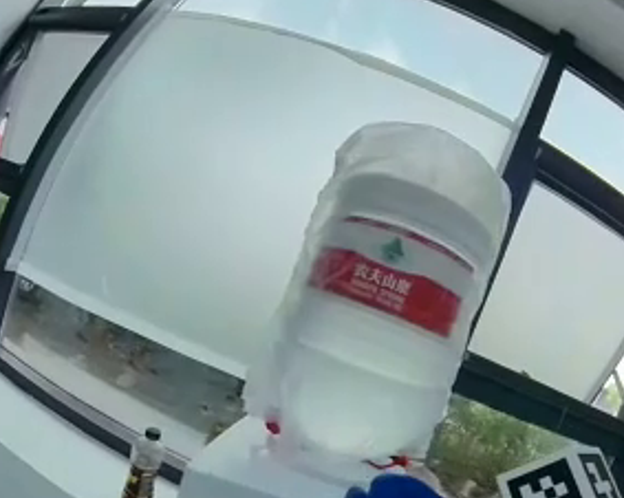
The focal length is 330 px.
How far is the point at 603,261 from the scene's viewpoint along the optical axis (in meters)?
1.002

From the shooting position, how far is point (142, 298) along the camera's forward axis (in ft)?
3.930

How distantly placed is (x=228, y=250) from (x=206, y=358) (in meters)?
0.363

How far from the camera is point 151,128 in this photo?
136.7 centimetres

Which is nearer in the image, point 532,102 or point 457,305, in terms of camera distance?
point 457,305

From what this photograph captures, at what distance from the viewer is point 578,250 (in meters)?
1.028

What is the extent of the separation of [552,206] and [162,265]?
1.431 metres

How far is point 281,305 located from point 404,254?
0.176 meters

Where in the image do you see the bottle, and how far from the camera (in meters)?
[384,309], 0.363 meters

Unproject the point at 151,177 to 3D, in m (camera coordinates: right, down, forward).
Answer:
(-0.598, -0.280, 1.307)

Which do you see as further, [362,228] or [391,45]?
[391,45]

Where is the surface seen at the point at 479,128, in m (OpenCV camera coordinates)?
(0.586, -0.482, 1.168)

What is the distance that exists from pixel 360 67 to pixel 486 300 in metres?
1.007

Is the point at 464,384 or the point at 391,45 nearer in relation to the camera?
the point at 464,384

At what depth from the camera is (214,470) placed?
1.051ft

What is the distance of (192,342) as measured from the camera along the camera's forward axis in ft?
3.697

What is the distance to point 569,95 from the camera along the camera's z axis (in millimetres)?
1174

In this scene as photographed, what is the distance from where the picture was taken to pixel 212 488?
0.305m
